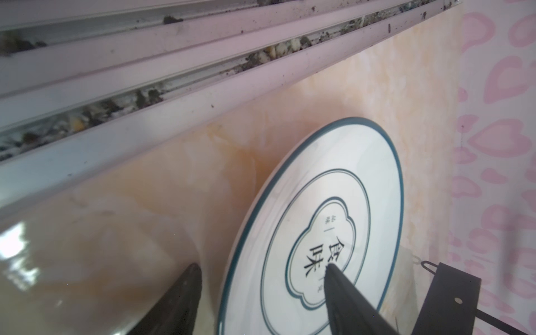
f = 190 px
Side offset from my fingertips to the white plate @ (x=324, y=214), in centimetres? right: 5.1 centimeters
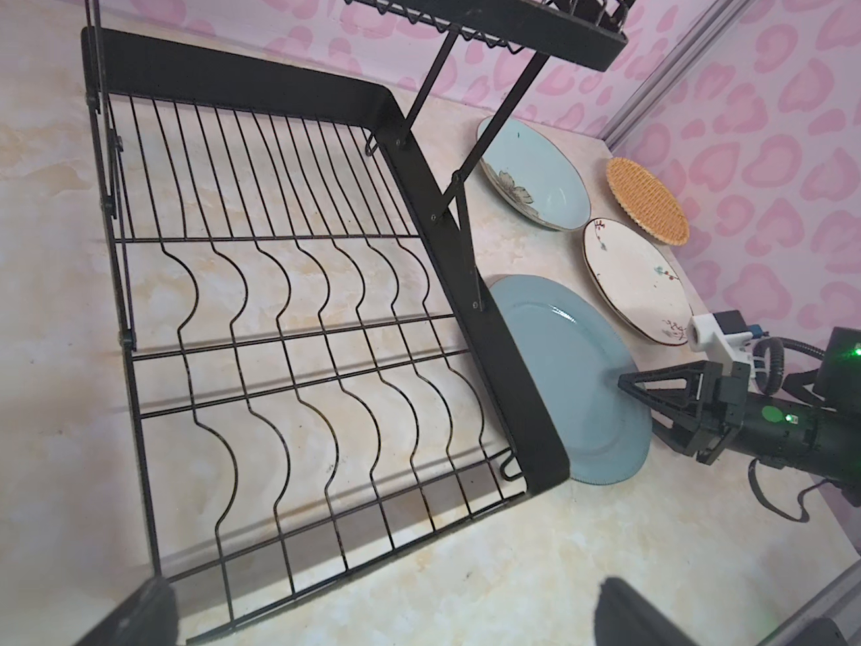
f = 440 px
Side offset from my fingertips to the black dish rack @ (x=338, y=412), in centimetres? left: 3.0 centimeters
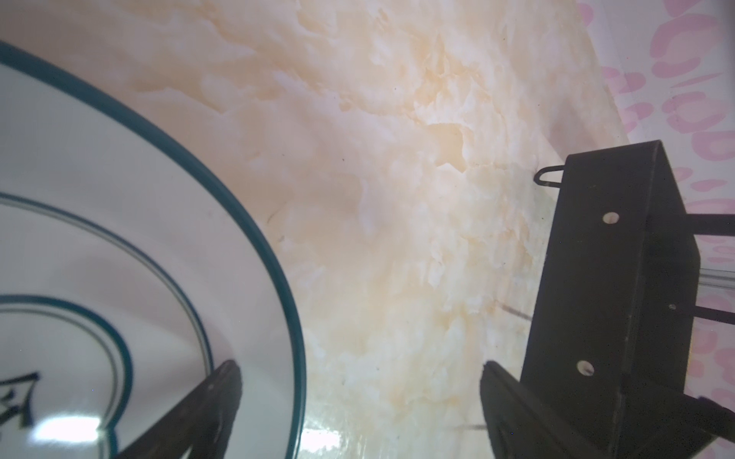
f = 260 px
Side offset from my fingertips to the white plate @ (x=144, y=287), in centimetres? left: 7.5 centimeters
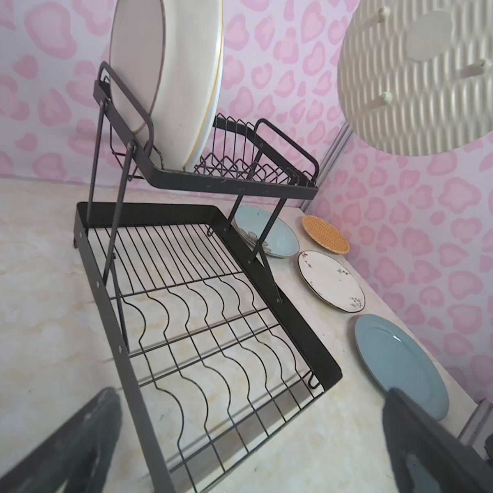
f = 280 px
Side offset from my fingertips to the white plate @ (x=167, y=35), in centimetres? left: 6.0 centimeters
